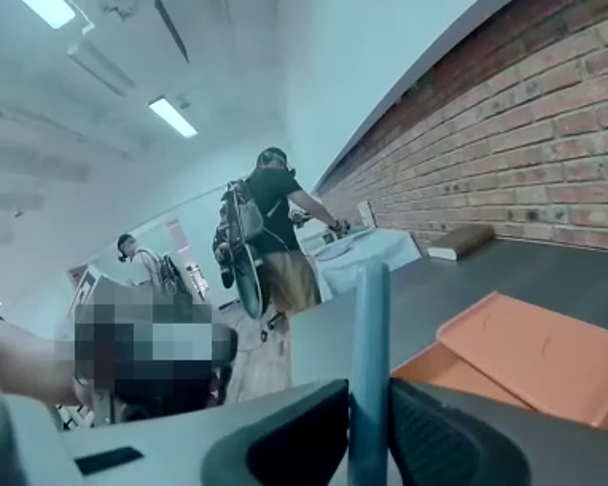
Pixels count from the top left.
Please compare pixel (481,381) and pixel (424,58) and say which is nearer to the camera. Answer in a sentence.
In this photo, of pixel (481,381) and pixel (424,58), the one closer to the camera is pixel (481,381).
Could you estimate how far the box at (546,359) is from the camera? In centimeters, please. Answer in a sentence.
The camera sees the box at (546,359) at a depth of 15.9 cm.
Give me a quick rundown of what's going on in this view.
A gripper is holding an upright blue rod-like object near a dark tabletop with an orange, tray-like item and a brown block on it. Behind it, two people wearing backpacks are standing in a room with a brick wall, one of them reaching over a cloth-covered table. Part of the left foreground is pixelated.
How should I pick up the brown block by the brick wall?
Grip across its narrow sides, then lift straight up.
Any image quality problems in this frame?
Yes, it's soft with a cool teal tint, and a patch at the left is pixelated out.
